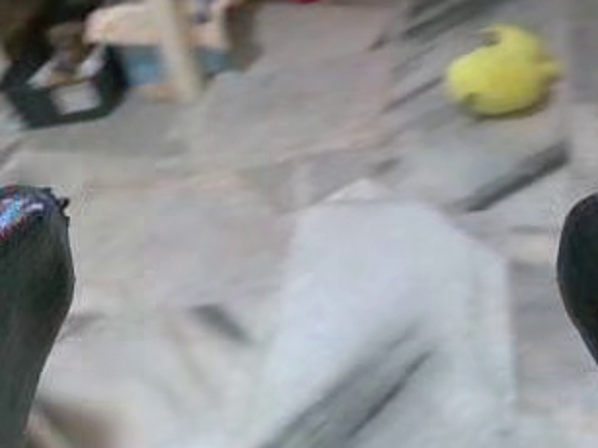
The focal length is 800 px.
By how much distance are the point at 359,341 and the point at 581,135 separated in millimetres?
499

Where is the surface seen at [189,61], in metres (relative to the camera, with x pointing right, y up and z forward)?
(-0.204, 0.302, 1.464)

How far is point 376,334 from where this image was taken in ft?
3.41

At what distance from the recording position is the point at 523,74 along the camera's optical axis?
1.27 meters

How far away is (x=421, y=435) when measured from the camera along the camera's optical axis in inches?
36.65

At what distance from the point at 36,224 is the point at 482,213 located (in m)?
1.11

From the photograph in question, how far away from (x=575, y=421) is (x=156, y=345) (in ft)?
1.76

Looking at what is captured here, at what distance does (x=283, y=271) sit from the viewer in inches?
45.28

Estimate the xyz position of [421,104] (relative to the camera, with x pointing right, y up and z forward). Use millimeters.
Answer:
(208, 205, 1363)

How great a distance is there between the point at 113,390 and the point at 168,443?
12.0 cm

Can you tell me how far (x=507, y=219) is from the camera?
3.739ft

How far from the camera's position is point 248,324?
1.09m

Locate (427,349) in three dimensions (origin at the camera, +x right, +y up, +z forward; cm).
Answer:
(15.9, -15.5, 100.8)

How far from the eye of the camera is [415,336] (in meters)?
1.02

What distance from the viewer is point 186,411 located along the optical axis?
101.0cm

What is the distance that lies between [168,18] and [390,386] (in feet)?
2.55

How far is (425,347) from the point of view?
1.01 metres

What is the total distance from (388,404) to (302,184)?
16.89 inches
